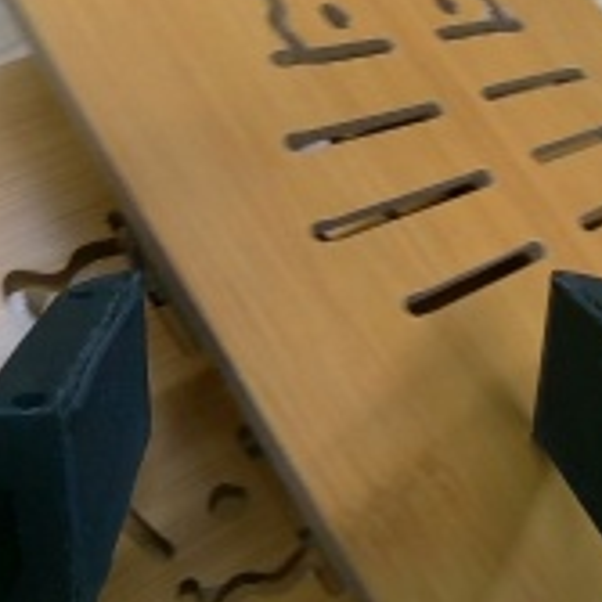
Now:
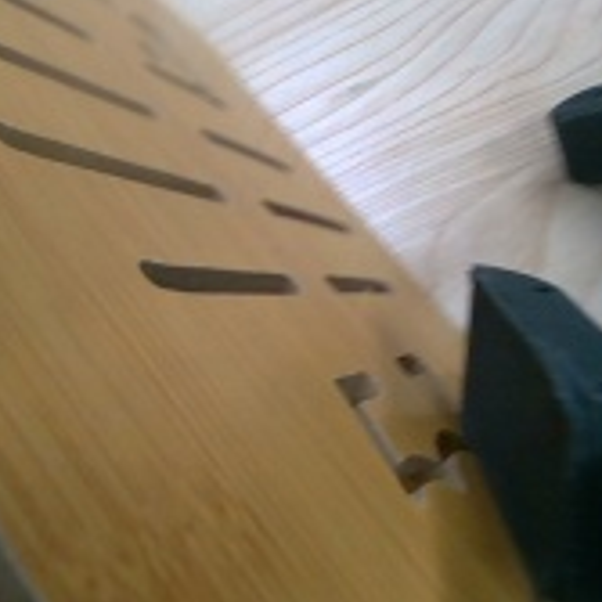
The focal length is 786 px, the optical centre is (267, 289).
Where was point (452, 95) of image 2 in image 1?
out of view
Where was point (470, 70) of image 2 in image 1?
out of view
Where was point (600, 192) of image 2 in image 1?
out of view
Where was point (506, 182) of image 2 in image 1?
out of view
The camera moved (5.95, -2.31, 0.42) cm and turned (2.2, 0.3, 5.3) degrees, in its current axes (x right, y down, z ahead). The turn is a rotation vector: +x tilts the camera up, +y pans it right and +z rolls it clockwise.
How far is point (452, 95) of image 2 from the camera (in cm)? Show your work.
In image 1: out of view, so can't triangulate
Depth ≈ 19.8 cm
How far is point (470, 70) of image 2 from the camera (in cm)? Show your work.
In image 1: out of view, so can't triangulate
Depth ≈ 20.4 cm
